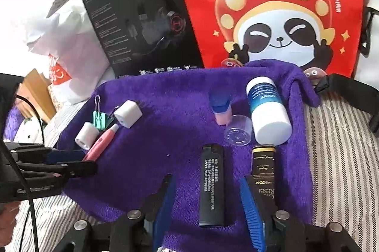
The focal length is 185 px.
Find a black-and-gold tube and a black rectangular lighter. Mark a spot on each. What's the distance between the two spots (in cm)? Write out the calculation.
Black-and-gold tube: at (262, 168), depth: about 14.9 cm
Black rectangular lighter: at (212, 184), depth: about 15.1 cm
Difference across the image: about 4.5 cm
Depth difference = 15.1 - 14.9 = 0.2 cm
Straight-line distance = sqrt(difference across the image^2 + depth difference^2) = sqrt(4.5^2 + 0.2^2) = 4.5 cm
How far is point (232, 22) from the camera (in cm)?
19.9
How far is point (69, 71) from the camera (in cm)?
28.3
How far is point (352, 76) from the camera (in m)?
0.196
